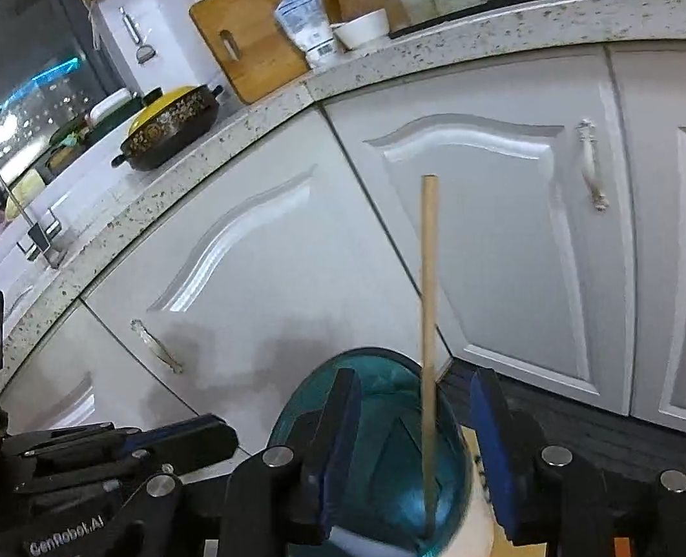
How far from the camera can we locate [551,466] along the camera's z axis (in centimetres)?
6.9

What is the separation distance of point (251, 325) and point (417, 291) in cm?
37.3

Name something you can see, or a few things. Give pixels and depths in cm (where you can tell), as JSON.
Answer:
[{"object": "cup", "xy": [379, 474], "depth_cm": 20.1}, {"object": "stone counter", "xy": [600, 22], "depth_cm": 22.0}, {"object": "chopstick", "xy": [427, 312]}]

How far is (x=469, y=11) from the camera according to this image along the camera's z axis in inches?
14.91

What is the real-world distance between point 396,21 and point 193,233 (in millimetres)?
654

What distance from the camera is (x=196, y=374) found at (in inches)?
22.34

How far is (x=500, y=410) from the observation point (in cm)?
9.3

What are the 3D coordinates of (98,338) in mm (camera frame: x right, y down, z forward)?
(-341, 80, 470)

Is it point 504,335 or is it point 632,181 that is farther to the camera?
point 504,335

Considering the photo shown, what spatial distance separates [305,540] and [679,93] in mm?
391

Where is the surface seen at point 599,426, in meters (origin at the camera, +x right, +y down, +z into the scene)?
(0.495, 0.298, 0.626)

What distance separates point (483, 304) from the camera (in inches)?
27.14

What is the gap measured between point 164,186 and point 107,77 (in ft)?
2.63

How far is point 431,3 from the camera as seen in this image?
33.68 inches

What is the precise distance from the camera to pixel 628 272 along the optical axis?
15.51 inches

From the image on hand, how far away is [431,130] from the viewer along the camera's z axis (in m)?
0.48

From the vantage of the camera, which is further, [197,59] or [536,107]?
[197,59]

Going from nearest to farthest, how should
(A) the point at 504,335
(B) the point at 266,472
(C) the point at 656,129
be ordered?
(B) the point at 266,472, (C) the point at 656,129, (A) the point at 504,335
